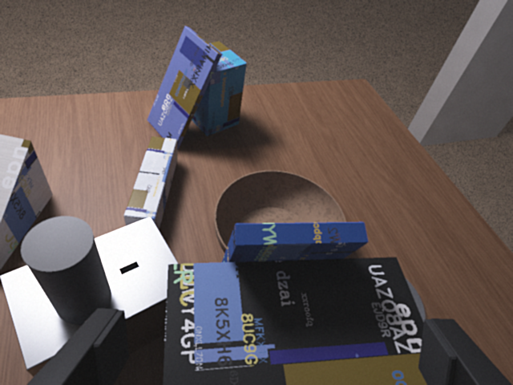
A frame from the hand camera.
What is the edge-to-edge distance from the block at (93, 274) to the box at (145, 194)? approximately 0.7 in
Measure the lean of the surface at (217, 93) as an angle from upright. approximately 0°
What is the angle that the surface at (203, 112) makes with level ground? approximately 90°
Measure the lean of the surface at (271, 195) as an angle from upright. approximately 47°
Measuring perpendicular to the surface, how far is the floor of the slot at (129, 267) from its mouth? approximately 0.4 in
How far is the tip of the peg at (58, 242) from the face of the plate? approximately 2.6 in
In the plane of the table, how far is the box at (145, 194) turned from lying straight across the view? approximately 88°
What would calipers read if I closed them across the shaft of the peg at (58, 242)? approximately 1.4 in
